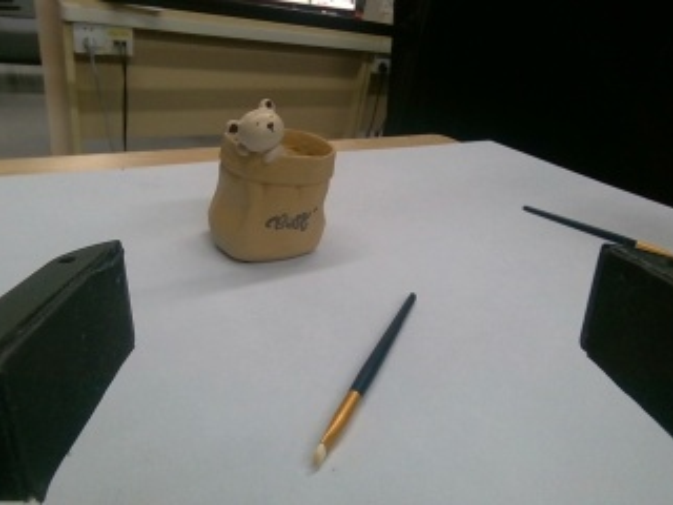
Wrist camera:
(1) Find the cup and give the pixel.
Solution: (272, 194)
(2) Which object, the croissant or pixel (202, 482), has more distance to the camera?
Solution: I don't see a croissant.
